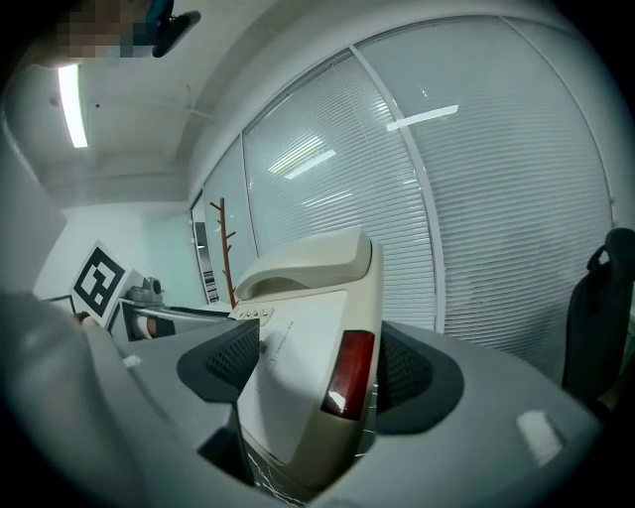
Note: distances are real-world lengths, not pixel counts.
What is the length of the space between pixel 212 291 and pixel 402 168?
3132 mm

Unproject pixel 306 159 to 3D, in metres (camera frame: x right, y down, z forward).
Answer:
(-0.064, -0.516, 0.762)

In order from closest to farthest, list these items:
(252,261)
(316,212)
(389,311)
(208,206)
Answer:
1. (389,311)
2. (316,212)
3. (252,261)
4. (208,206)

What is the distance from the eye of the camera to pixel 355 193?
2.143 ft

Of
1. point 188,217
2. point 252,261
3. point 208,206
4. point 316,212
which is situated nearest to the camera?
point 316,212

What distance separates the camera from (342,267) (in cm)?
8.6

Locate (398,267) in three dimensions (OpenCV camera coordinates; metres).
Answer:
(0.347, 0.069, 0.597)

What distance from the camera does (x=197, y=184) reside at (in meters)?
1.759

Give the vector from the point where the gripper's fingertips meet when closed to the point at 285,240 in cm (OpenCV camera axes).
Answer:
(-19.4, -12.0, 81.1)

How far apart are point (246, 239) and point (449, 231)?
4.195ft

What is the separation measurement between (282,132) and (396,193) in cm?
82.9

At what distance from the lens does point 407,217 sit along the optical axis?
0.555 metres

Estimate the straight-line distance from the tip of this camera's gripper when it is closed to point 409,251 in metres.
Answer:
0.604

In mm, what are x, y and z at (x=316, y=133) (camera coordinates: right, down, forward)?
(-8, -655, 707)

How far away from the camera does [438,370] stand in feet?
0.124

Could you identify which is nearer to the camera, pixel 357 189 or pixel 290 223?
pixel 357 189

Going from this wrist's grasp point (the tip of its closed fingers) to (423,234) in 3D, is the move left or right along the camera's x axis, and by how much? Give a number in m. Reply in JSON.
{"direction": "right", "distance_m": 0.432}

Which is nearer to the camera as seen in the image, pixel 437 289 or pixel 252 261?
pixel 437 289

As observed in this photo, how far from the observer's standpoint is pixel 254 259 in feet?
3.659

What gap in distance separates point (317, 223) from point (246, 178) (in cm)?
76.9

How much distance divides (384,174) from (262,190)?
2.602ft

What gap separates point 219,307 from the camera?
1.460 meters

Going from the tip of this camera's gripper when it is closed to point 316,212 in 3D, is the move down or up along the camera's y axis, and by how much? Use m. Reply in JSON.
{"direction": "up", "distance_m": 0.256}

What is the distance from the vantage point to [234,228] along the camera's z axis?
123.1cm

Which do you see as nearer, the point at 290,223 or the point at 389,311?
the point at 389,311

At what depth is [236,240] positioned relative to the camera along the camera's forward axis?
48.64 inches

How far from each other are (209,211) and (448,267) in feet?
7.225
